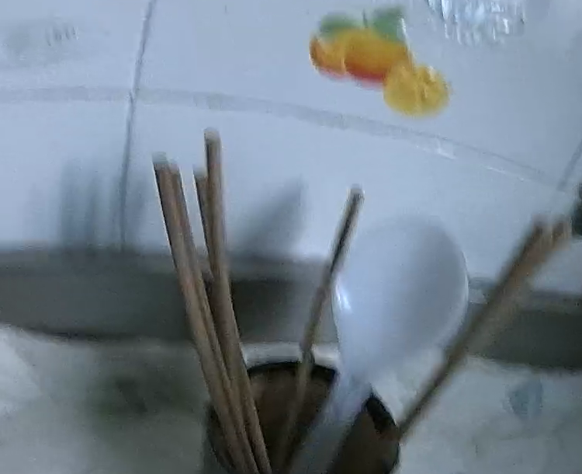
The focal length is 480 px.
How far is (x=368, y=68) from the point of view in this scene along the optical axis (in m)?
0.293

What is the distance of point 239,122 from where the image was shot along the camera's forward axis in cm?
30.1

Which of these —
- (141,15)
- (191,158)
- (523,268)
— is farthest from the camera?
(191,158)

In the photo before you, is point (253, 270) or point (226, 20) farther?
point (253, 270)

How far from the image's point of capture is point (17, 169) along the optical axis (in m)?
0.284

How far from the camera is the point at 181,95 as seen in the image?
11.20 inches

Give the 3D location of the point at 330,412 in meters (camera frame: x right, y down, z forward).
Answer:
(0.021, 0.097, 0.252)

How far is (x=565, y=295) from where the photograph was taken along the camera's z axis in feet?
1.388

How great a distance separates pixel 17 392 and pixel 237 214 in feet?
0.708

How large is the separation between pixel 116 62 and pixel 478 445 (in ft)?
1.345

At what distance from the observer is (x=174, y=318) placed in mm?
334

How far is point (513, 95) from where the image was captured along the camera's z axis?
312 mm

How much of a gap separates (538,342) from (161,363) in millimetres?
350

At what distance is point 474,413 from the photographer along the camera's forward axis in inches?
15.26

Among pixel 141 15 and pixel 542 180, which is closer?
pixel 141 15

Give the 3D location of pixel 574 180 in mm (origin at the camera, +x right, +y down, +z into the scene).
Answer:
(234, -61, 357)

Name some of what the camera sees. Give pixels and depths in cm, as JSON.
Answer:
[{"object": "white plastic spoon", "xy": [395, 303], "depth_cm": 26.6}]

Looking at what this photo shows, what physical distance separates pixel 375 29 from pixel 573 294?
1.103 ft
